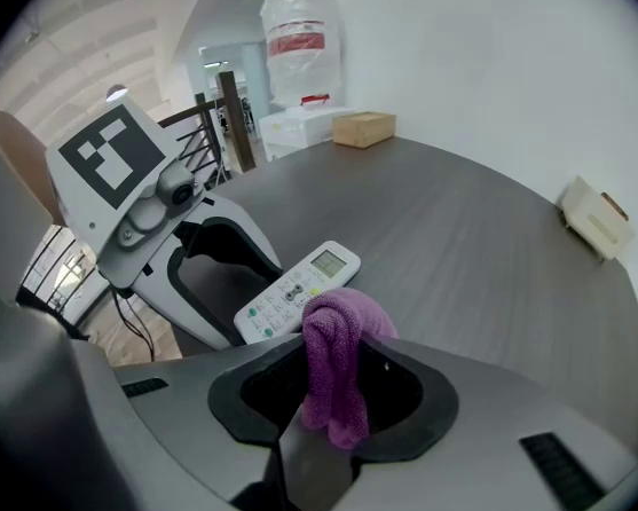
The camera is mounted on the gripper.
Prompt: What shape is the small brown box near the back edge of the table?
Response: A rectangular block

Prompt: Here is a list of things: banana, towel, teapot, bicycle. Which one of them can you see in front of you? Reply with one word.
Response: Towel

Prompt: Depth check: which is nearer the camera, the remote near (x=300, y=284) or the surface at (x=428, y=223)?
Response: remote near (x=300, y=284)

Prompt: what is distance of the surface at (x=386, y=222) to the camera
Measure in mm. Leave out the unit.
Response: 233

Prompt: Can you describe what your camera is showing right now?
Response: My gripper is holding a purple cloth over a grey table, with a white remote control, another gripper bearing a black-and-white marker, and a brown box nearby.

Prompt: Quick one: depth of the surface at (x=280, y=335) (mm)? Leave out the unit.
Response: 136

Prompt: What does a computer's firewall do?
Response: Filters network traffic to block unwanted connections

